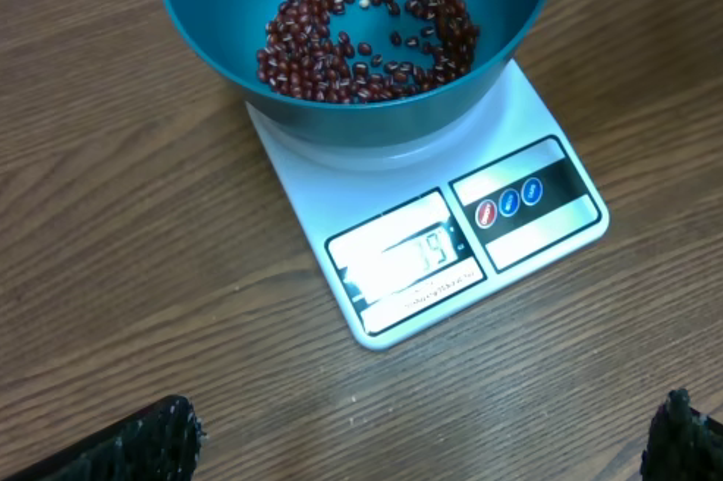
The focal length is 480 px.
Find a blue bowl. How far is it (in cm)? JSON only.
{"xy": [219, 18], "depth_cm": 22.2}
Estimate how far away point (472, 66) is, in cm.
25.3
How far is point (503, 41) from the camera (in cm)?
23.7
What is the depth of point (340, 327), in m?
0.253
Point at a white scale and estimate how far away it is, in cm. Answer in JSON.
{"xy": [437, 216], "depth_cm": 25.1}
